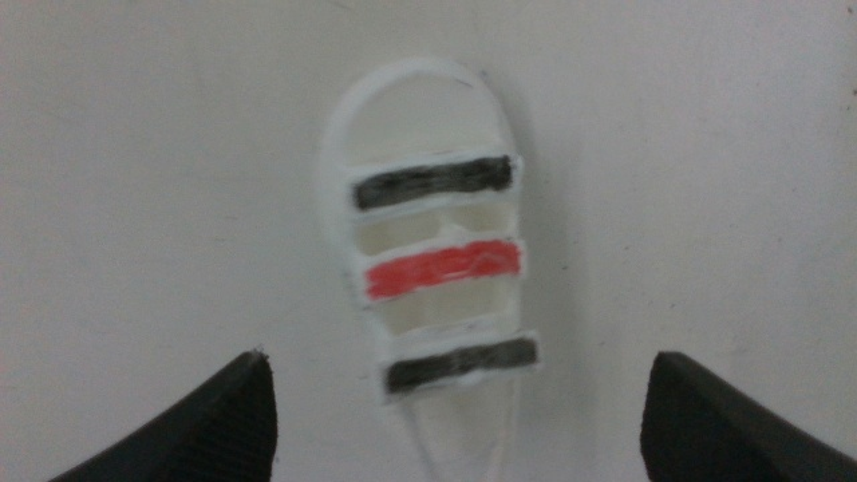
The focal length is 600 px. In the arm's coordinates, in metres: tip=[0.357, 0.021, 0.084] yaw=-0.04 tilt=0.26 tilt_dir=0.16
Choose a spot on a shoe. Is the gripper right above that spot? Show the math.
Shoe: at (435, 275)
Where the gripper would land: (423, 345)
Error right in the image ~ 0.003 m
Error up in the image ~ 0.017 m
Image right, in the arm's axes = (cos(yaw), sin(yaw)) = (cos(-0.04), sin(-0.04)) = (0.999, -0.040)
Image up, in the arm's axes = (-sin(yaw), cos(yaw)) = (0.040, 0.999)
Move = error right * image right + error up * image up = 0.003 * (0.999, -0.040) + 0.017 * (0.040, 0.999) = (0.004, 0.017) m
New position = tip + move = (0.357, 0.021) + (0.004, 0.017) = (0.361, 0.038) m
Distance to move = sqrt(0.004**2 + 0.017**2) = 0.017 m
Lined up (within 0.02 m)? 0.017 < 0.02, so yes
